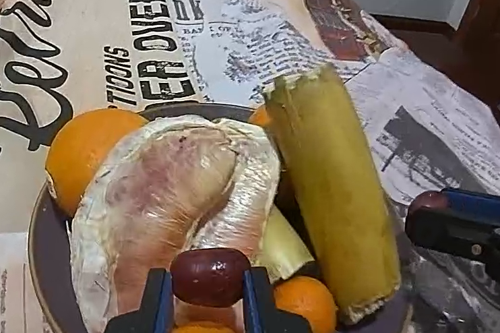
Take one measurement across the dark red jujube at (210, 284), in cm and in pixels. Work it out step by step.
Real size ≈ 1.8 cm
Edges: (210, 249), (210, 307)
Size in the image = 307 - 249 = 58 px
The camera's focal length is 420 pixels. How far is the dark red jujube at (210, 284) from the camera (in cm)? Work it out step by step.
Depth = focal length * real size / size in the image = 420 * 1.8 / 58 = 13.0 cm
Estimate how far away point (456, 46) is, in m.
1.993
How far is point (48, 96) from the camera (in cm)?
28.8
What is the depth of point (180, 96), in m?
0.315
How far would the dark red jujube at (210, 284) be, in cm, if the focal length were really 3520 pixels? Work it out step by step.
Depth = focal length * real size / size in the image = 3520 * 1.8 / 58 = 109.2 cm
